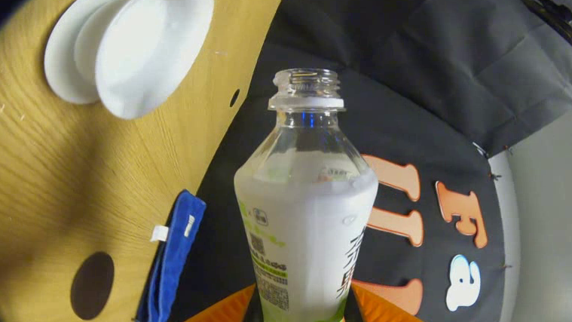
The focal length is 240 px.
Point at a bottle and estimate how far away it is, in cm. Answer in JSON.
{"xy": [304, 182], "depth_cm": 8.1}
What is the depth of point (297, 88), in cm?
9.1
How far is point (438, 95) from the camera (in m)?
0.886
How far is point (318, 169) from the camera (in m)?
0.085
